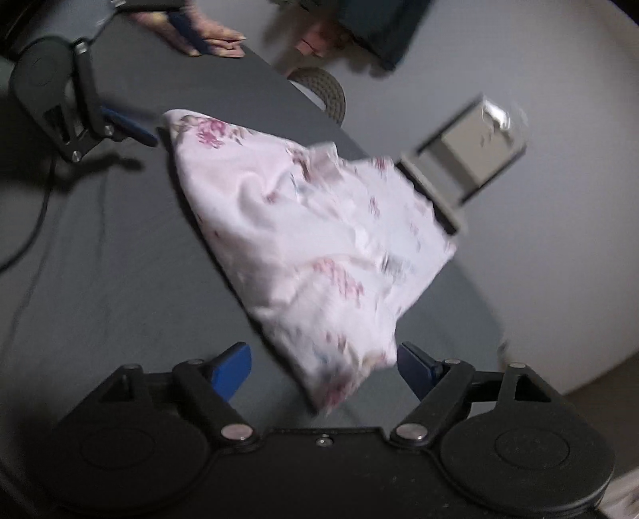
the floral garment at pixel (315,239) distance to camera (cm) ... 20
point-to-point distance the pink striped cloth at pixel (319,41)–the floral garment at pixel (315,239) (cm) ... 141
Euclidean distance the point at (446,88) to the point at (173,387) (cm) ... 172
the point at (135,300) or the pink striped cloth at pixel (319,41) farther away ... pink striped cloth at pixel (319,41)
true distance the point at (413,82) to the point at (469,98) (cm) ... 31
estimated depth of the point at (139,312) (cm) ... 14
